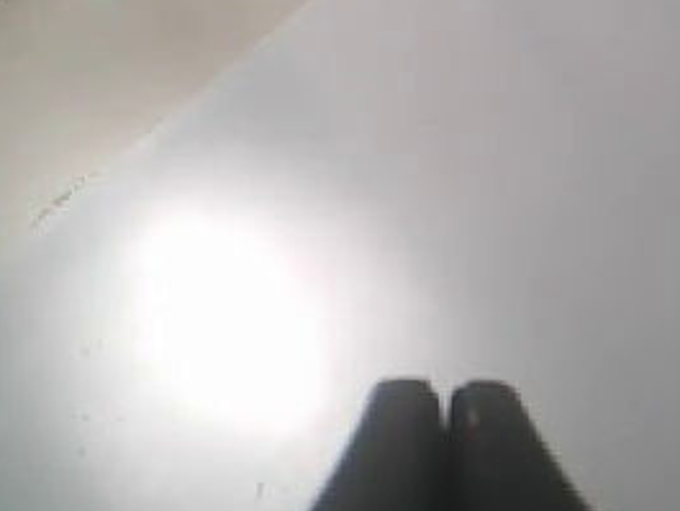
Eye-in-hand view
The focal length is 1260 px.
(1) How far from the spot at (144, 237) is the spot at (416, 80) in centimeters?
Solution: 26.7 centimeters.
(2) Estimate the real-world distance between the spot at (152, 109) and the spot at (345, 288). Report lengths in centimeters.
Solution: 80.3 centimeters.
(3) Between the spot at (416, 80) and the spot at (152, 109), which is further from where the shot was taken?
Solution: The spot at (152, 109).
